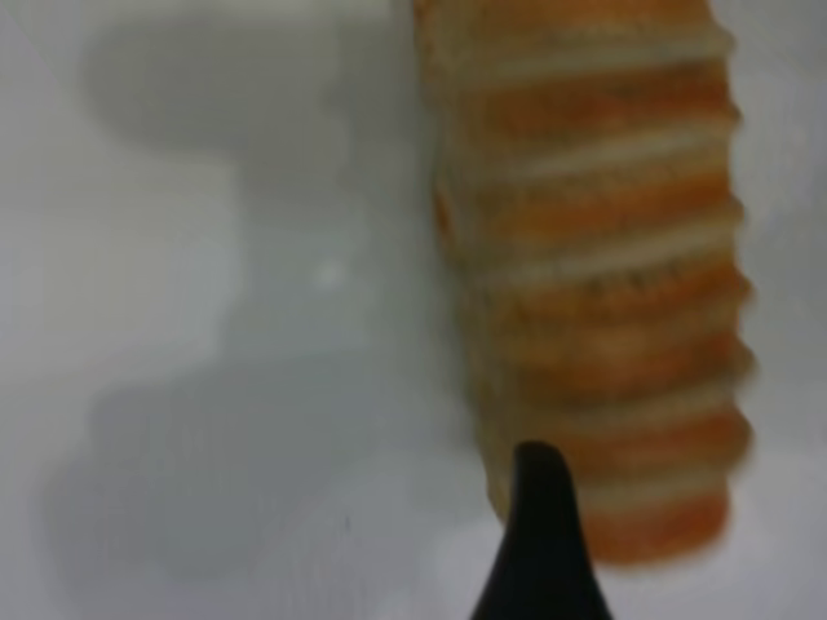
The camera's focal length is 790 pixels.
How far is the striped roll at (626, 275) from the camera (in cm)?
16.8
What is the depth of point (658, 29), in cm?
15.3
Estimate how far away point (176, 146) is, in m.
0.175
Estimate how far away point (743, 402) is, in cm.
21.2
